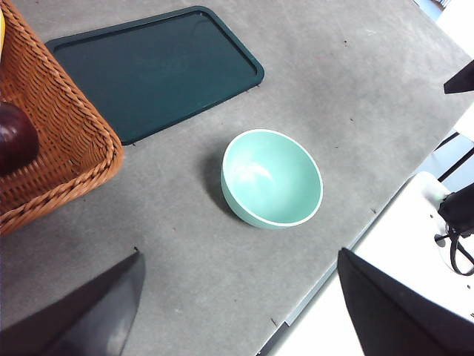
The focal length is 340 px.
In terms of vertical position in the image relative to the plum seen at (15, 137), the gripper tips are further down.
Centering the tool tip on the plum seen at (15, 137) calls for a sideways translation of 191 mm left.
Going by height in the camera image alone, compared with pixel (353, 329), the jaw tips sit higher.
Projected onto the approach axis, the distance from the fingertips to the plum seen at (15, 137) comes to 171 mm.
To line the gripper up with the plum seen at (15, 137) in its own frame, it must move 4 mm up.
